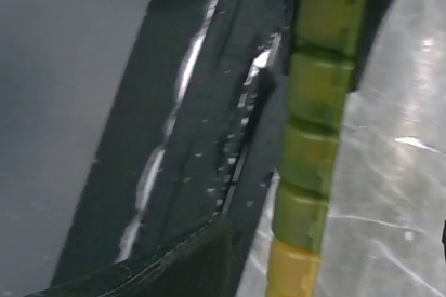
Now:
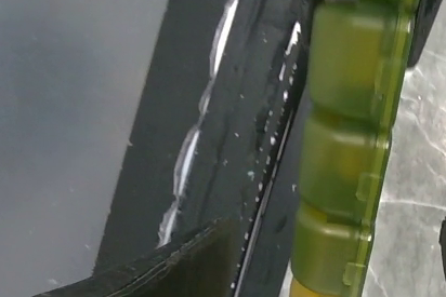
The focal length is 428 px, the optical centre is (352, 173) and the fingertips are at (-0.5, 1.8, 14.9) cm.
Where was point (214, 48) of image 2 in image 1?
[180, 76]
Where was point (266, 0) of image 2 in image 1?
[230, 36]
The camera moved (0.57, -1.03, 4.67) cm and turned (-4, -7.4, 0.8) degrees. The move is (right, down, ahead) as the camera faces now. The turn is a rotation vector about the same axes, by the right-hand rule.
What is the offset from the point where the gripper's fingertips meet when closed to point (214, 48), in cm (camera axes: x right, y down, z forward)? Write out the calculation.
Match in image 1: (180, 76)
Lens distortion: small
Without the rotation = (180, 76) rotated by (4, 7.4, -0.8) degrees = (237, 51)
Parallax in x = 237 - 214 = 23 px
Pixels from centre = 237 - 352 = -115 px
Depth = (focal length * move right - pixels from centre * move ahead) / parallax = (428 * 0.57 - (-115) * 4.67) / 23 = (243.96 - (-537.05)) / 23 = 781.01 / 23 = 34.0 cm
Right of the camera ≈ -11.0 cm
Down from the camera ≈ -10.1 cm
Offset = (right, down, depth) - fingertips = (-11.0, -10.1, 34.0) - (-0.5, 1.8, 14.9) = (-10.5, -11.9, 19.1) cm
Between the fingers? no
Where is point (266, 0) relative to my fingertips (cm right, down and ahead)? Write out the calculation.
Match in image 1: (230, 36)
Lens distortion: small, but there's too little parallax to triangulate reliably
Depth ≈ 34.8 cm
Right of the camera = (x - centre x) * depth / focal length = (266 - 352) * 34.8 / 428 = -7.0 cm
Down from the camera = (y - centre y) * depth / focal length = (0 - 173) * 34.8 / 428 = -14.1 cm
Offset = (right, down, depth) - fingertips = (-7.0, -14.1, 34.8) - (-0.5, 1.8, 14.9) = (-6.5, -15.9, 19.9) cm
Between the fingers? no
